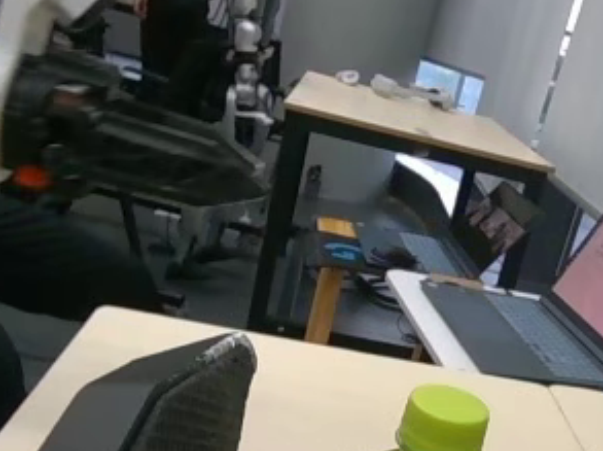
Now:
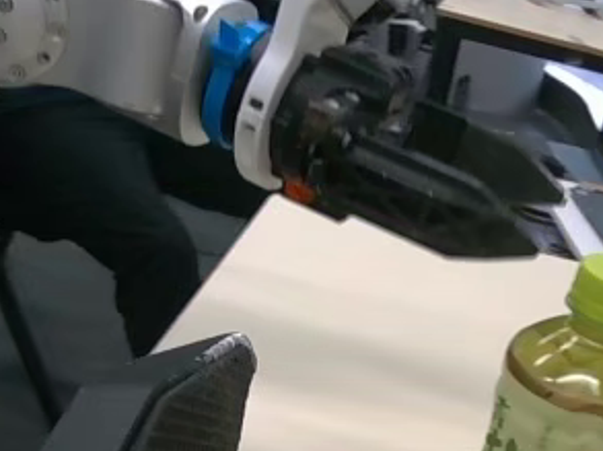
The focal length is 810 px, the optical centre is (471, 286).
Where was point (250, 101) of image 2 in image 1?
moved
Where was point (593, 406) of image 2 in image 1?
out of view
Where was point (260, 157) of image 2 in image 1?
moved
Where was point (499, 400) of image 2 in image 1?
out of view
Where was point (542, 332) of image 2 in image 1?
out of view
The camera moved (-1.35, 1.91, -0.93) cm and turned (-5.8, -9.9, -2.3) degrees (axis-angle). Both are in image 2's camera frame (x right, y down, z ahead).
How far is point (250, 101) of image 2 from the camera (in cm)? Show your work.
Same point in image 1: it moved, so can't triangulate
Estimated depth ≈ 28.5 cm
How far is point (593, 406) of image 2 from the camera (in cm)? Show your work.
Same point in image 1: out of view, so can't triangulate
Estimated depth ≈ 29.8 cm
